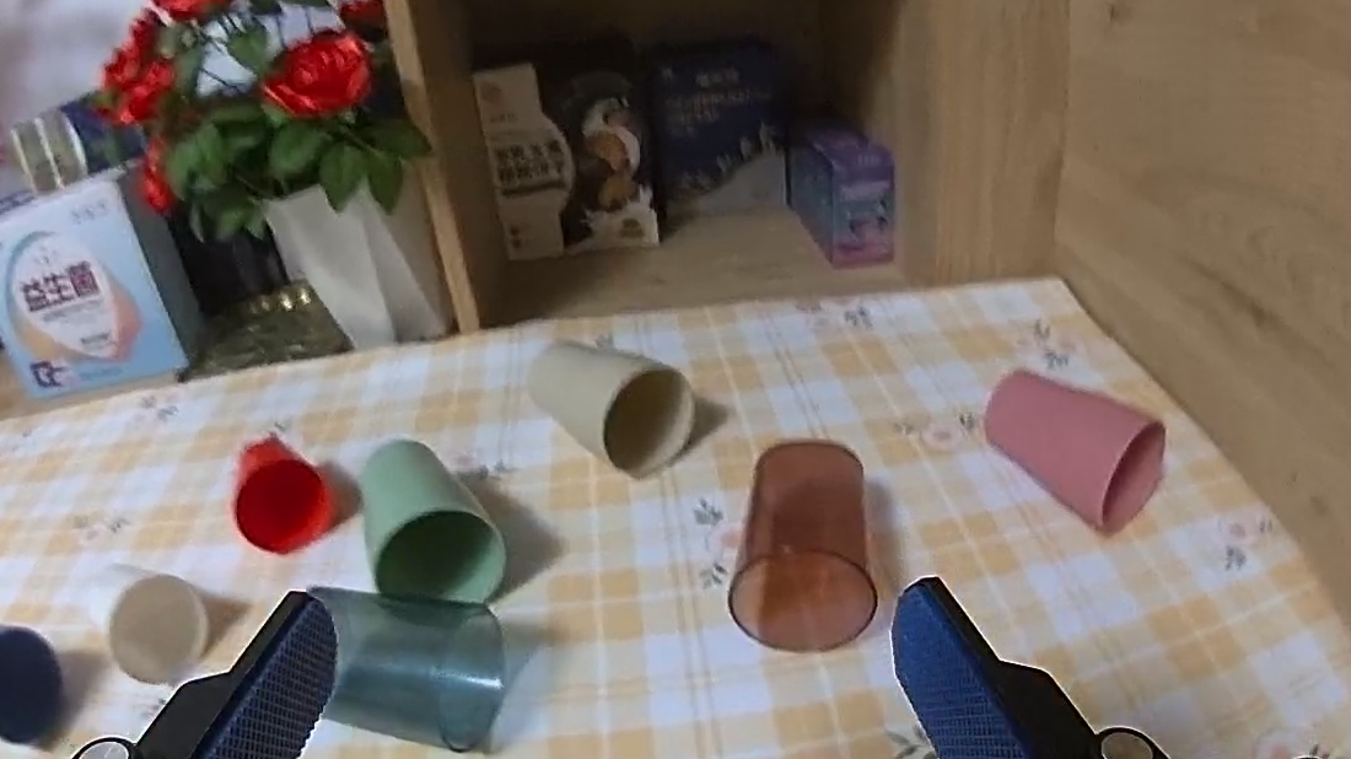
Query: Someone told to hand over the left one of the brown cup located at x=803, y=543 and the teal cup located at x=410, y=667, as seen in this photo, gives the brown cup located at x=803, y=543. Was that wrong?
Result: yes
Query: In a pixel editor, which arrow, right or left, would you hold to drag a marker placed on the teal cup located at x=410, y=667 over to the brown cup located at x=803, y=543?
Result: right
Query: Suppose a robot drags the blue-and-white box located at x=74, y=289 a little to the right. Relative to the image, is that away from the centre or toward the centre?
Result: toward the centre
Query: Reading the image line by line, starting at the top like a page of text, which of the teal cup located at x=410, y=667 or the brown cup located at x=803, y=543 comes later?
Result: the teal cup
